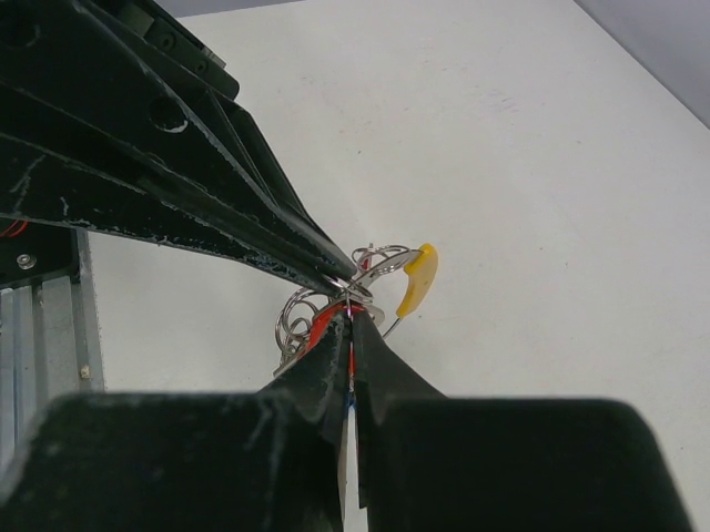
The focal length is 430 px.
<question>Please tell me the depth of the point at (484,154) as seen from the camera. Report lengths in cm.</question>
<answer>Its depth is about 47.4 centimeters.</answer>
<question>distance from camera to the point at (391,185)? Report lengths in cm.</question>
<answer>Somewhere near 44.1 centimeters.</answer>
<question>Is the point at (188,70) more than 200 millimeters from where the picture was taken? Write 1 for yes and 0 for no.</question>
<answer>0</answer>
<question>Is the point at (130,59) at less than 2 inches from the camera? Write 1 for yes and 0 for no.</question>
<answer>0</answer>
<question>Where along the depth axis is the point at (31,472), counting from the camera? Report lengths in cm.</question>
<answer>Close to 3.1 centimeters.</answer>
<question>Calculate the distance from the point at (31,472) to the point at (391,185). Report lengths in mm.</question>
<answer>Around 427 millimeters, point to point.</answer>
